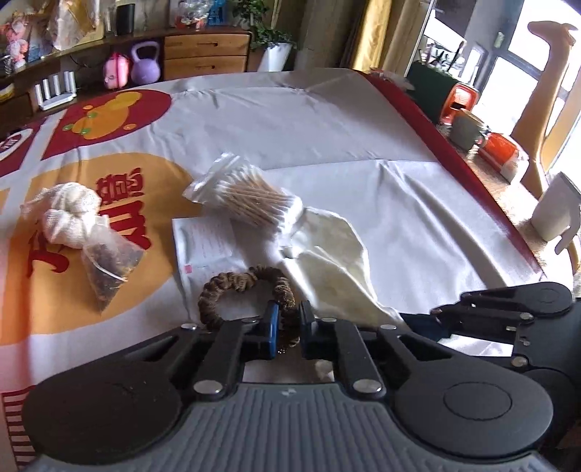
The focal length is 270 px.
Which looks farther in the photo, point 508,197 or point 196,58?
point 196,58

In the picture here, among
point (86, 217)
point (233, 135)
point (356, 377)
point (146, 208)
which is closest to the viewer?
point (356, 377)

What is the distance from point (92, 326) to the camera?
0.146m

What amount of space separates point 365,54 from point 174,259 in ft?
5.748

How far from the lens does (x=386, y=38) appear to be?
129.6cm

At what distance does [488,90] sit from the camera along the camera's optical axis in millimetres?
1993

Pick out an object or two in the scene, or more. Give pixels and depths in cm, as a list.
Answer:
- brown scrunchie [234, 284]: 17.3 cm
- white paper slip [203, 243]: 21.1 cm

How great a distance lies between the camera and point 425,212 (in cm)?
30.2

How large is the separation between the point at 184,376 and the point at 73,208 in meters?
0.169

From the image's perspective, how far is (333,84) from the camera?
49.7 cm

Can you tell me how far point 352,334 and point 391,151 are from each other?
38.1 centimetres

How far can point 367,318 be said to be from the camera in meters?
0.160

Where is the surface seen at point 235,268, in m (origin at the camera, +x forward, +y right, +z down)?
(0.202, -0.040, 0.019)

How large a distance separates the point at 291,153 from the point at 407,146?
0.225 metres

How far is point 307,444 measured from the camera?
0.138ft

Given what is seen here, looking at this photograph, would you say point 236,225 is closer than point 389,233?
Yes

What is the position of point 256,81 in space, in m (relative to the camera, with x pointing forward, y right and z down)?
(0.500, -0.067, -0.338)

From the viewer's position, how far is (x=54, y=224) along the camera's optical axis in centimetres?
14.7
